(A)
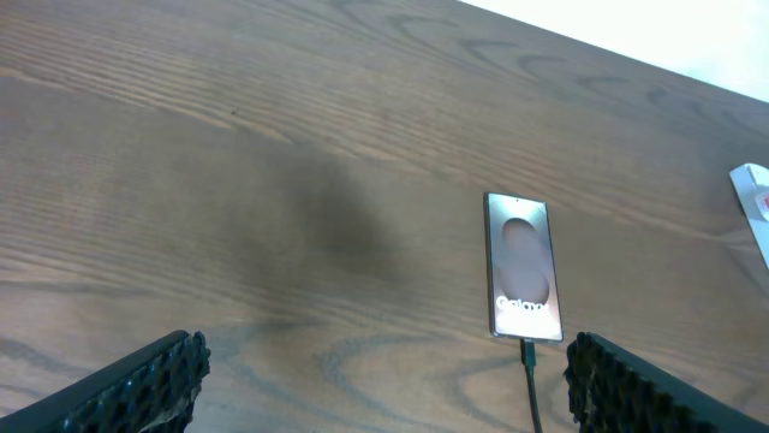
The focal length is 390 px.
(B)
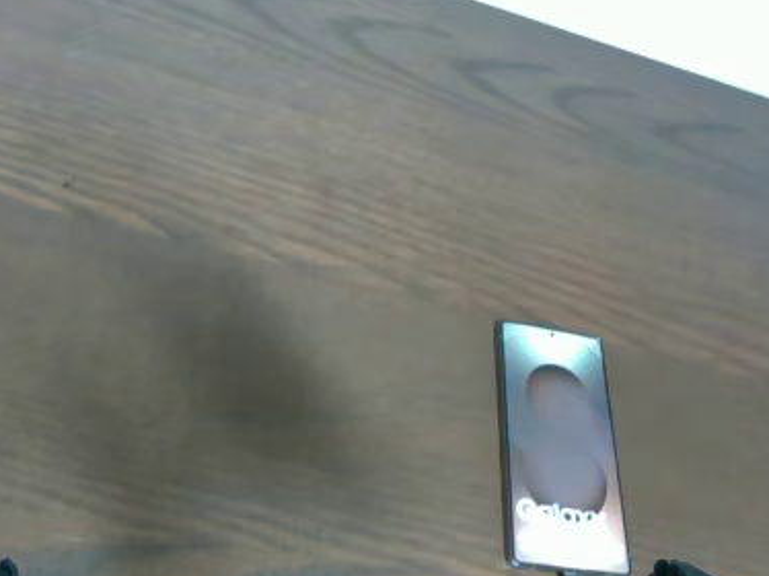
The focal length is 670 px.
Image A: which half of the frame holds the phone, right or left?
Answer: Right.
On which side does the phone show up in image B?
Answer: Right.
